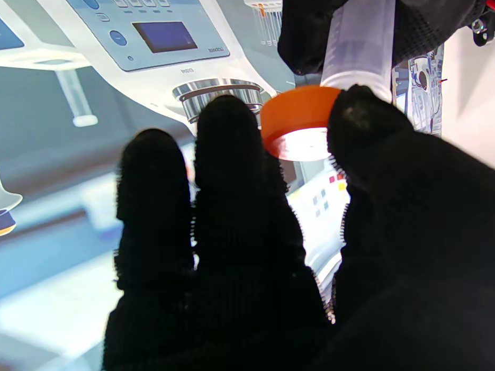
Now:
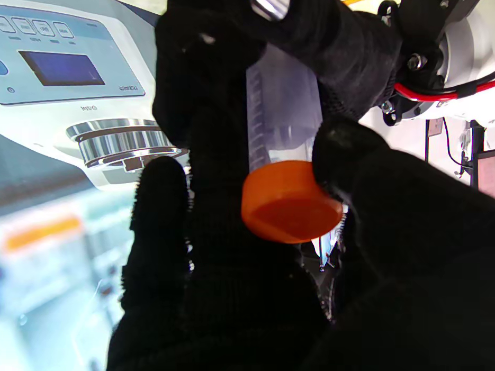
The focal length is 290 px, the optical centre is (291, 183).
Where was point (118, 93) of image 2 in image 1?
[208, 55]
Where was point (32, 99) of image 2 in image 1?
[146, 65]
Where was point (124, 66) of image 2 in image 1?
[211, 29]
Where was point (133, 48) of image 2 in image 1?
[217, 10]
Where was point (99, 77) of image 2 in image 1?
[193, 41]
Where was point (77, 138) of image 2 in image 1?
[180, 98]
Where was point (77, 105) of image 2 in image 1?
[178, 68]
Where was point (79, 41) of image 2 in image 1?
[174, 8]
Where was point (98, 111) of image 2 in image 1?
[194, 73]
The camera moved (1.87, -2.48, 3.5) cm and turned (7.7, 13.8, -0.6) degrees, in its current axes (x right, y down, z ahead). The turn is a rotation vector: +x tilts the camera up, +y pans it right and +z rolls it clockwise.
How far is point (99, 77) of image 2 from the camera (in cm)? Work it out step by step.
Same point in image 1: (193, 41)
Lens distortion: small
With the camera's turn undone = (193, 41) rotated by (-7.7, -13.8, 0.6) degrees = (117, 72)
Parallax in x = 117 - 99 = 18 px
Pixels from centre = 117 - 291 = -174 px
Depth = (focal length × move right - pixels from centre × move ahead) / parallax = (290 × 1.87 - (-174) × 3.5) / 18 = (542.3 - (-609)) / 18 = 1151.3 / 18 = 64.0 cm
